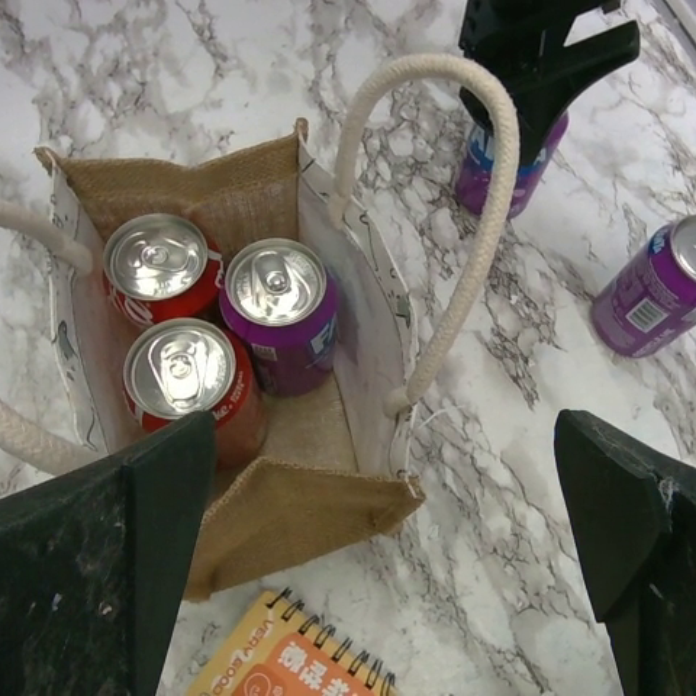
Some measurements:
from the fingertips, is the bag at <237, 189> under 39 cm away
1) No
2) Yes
2
